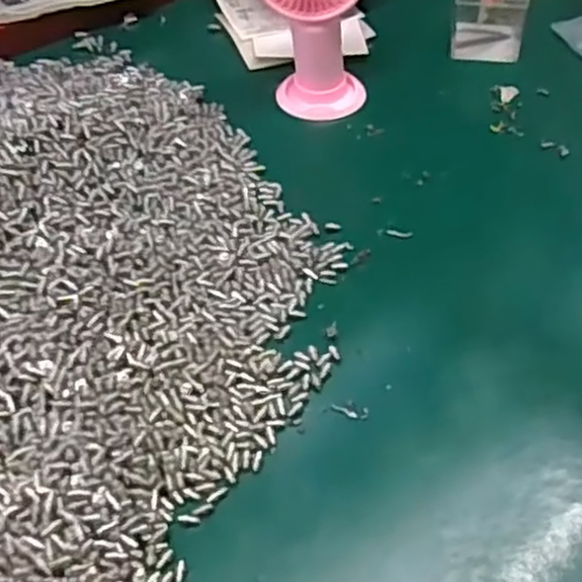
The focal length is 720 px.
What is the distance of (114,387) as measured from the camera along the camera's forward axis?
385mm

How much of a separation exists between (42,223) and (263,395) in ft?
0.590

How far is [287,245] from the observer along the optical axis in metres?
0.453

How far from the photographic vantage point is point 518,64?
1.833ft

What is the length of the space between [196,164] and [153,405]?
0.184 meters

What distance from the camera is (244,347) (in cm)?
40.8

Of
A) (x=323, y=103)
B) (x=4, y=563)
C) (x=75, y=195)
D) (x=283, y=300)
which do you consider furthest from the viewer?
(x=323, y=103)

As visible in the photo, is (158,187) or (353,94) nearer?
(158,187)

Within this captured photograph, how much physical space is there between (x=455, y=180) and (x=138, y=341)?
23.5 centimetres

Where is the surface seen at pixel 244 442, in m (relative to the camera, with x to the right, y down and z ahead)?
(-0.023, 0.078, 0.375)

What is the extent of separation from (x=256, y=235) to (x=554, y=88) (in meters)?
0.267

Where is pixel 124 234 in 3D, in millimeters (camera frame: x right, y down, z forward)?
(-102, -35, 465)

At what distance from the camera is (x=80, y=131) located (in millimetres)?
502

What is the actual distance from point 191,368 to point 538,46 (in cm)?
38.8

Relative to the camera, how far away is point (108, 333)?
41.0 centimetres

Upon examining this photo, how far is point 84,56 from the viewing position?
1.938ft

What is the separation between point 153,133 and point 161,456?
24.0 centimetres

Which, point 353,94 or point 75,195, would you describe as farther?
point 353,94

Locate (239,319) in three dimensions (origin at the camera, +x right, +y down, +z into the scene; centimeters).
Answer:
(-2.9, 1.7, 42.3)

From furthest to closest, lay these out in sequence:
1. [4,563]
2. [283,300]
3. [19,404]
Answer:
1. [283,300]
2. [19,404]
3. [4,563]

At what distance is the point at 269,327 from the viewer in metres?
0.422

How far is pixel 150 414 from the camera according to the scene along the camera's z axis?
37.9 centimetres
